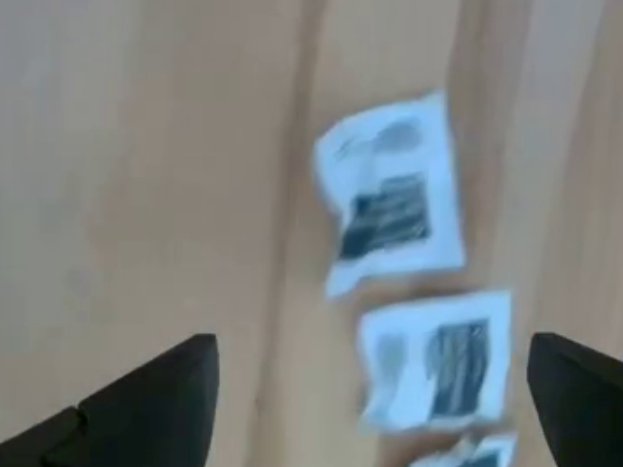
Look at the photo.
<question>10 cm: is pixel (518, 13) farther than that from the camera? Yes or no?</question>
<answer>yes</answer>
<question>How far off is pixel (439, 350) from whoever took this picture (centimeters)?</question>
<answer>19.4 cm</answer>
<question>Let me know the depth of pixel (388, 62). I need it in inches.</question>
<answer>6.8 in</answer>
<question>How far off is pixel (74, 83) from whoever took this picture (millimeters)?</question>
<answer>163 mm</answer>
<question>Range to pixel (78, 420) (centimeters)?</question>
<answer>7.0 cm</answer>
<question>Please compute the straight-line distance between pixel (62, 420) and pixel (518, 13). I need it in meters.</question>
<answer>0.169 m</answer>
